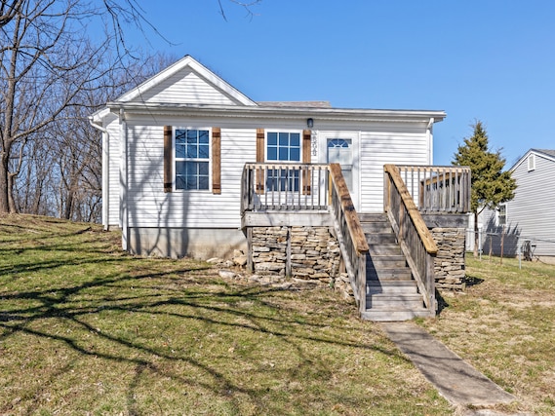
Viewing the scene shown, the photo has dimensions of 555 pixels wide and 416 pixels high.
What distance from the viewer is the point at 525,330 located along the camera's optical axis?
6.73 m

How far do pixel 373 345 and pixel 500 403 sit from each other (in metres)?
1.73

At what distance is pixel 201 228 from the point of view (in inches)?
420

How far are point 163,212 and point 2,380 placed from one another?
21.2ft

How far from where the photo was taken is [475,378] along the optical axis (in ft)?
16.2

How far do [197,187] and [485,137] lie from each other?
657 inches

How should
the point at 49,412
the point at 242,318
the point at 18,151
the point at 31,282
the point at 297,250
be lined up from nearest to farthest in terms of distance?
the point at 49,412 < the point at 242,318 < the point at 31,282 < the point at 297,250 < the point at 18,151

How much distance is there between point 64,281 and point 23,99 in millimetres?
19461

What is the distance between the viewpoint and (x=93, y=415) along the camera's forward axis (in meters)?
3.81

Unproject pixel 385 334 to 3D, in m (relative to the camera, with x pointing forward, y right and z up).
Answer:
(6.33, 1.52, -1.78)

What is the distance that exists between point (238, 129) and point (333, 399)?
25.4ft

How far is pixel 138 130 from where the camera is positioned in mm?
10589

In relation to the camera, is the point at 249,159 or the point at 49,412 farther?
the point at 249,159

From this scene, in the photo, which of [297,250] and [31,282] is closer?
[31,282]

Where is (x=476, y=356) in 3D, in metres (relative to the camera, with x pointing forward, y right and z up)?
(5.66, 2.48, -1.85)

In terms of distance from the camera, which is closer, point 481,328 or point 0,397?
point 0,397

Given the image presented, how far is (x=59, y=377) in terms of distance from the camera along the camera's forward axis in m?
4.43

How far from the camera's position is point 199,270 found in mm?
9409

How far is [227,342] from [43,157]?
103 ft

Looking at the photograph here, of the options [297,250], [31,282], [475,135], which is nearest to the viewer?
[31,282]

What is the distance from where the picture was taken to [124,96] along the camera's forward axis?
12174 mm

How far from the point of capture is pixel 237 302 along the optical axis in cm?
726

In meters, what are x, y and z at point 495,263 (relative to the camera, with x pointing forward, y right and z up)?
(15.77, 7.60, -1.93)
